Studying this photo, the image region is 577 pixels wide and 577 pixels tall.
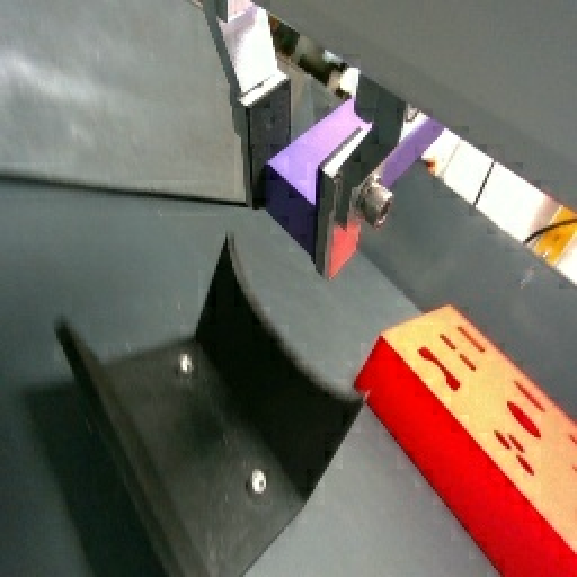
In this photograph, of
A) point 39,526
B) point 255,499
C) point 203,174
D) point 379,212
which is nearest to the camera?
point 379,212

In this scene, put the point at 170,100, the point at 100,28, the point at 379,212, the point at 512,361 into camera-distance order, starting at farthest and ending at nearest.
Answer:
the point at 512,361
the point at 170,100
the point at 100,28
the point at 379,212

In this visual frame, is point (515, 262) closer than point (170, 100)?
No

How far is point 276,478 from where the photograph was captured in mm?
213

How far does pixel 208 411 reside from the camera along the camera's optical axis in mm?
223

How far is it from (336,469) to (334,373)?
0.298 ft

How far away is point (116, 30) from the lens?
370 mm

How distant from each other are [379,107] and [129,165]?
1.079 feet

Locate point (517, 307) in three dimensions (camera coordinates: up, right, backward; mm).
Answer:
(-21, 342, -507)

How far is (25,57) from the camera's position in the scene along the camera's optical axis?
301 mm

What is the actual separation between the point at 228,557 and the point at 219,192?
355 mm

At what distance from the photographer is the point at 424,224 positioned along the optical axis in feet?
1.900

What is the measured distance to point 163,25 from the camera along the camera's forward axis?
1.382ft

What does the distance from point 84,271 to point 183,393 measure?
0.112 metres

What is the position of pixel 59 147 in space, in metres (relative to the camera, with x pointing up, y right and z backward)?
(0.095, -0.200, -0.313)

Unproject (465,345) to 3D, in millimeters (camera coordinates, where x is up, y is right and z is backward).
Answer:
(-50, 212, -405)

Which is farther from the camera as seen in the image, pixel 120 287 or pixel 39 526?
pixel 120 287

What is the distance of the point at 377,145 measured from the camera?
104mm

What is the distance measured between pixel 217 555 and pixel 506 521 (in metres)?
0.220

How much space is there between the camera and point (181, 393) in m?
0.222

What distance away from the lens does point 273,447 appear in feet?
0.734

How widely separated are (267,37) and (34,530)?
17.6cm

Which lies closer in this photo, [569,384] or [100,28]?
[100,28]
